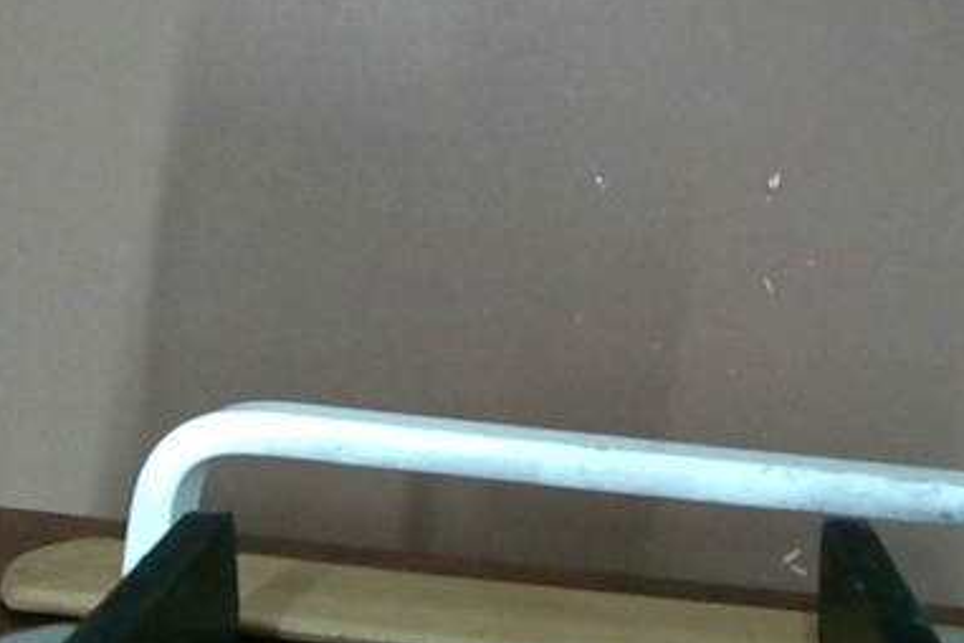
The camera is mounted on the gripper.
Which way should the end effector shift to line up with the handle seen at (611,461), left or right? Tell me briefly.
Right, no doubt.

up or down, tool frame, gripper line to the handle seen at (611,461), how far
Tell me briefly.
0.023 m up relative to the gripper axis.

